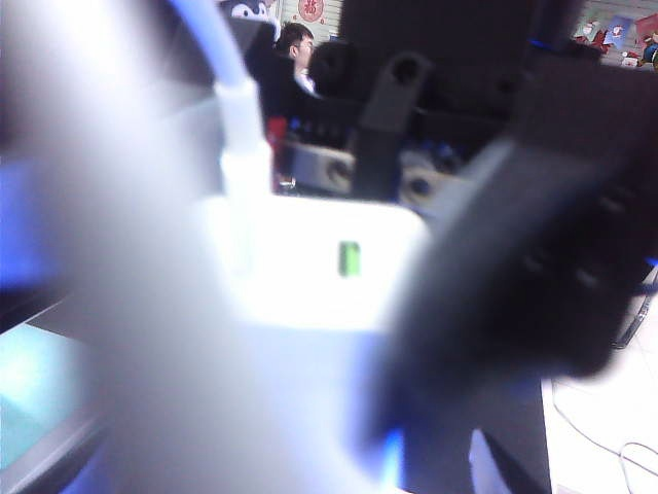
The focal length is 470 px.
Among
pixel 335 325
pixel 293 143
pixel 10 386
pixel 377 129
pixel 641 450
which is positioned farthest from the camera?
pixel 641 450

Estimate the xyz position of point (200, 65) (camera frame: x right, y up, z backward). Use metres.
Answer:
(-0.028, 0.037, -0.096)

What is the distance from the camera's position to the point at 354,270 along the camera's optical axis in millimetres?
83

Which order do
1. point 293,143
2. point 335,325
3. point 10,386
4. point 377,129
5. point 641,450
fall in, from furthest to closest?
point 641,450 → point 10,386 → point 293,143 → point 377,129 → point 335,325

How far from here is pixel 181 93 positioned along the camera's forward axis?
0.290 ft

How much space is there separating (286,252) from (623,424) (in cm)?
213.1

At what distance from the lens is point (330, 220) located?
8.5 cm

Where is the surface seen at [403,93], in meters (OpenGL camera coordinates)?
(0.015, 0.036, -0.107)

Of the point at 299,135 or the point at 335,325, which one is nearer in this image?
the point at 335,325

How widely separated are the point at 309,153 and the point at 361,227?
0.042m

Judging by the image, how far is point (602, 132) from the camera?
0.244ft

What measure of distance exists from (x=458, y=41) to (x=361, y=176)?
44mm

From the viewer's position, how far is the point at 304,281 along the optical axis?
8.2cm

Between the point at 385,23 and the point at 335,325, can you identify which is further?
the point at 385,23

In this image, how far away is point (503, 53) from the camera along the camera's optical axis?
11.5cm

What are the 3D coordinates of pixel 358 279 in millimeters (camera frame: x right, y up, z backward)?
(4, -5, -82)

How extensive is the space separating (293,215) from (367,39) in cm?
6.4

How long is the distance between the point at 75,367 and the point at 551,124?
1.440ft

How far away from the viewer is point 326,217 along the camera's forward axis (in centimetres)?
8.5

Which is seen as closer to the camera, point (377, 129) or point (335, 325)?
point (335, 325)

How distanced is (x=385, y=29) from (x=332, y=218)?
0.064 m

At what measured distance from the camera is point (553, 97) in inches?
3.01

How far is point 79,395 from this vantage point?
38.1cm
